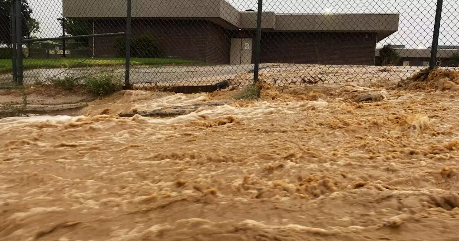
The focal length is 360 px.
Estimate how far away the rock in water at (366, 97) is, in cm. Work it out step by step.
Edge pixels: (352, 99), (385, 95)
True span ≈ 38.4 cm
Span in pixels = √((385 - 352)² + (99 - 95)²) = 33 px
Distance = focal length · true span / span in pixels = 360 · 38.4 / 33 = 418.9 cm
